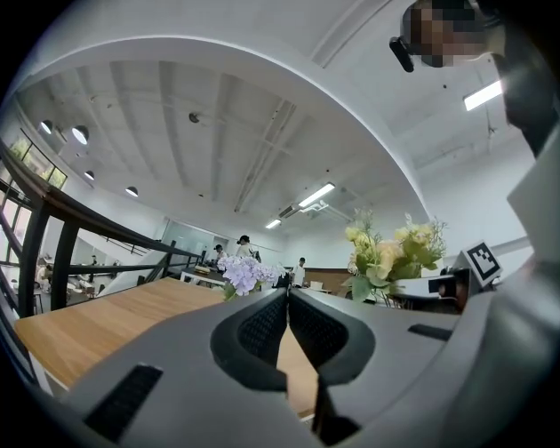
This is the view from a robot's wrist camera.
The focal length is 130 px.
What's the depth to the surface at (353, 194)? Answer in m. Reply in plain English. Approximately 2.88 m.
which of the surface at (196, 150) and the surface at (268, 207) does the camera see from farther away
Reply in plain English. the surface at (268, 207)
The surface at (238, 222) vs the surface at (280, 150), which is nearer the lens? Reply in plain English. Going with the surface at (280, 150).
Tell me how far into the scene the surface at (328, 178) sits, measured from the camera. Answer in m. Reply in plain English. Approximately 3.04 m.
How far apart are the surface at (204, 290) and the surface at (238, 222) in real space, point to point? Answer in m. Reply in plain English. Around 5.29 m, point to point.
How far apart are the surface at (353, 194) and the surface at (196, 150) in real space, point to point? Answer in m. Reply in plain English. I get 4.27 m.
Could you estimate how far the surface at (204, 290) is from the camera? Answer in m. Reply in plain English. The camera is 0.96 m from the surface at (204, 290).
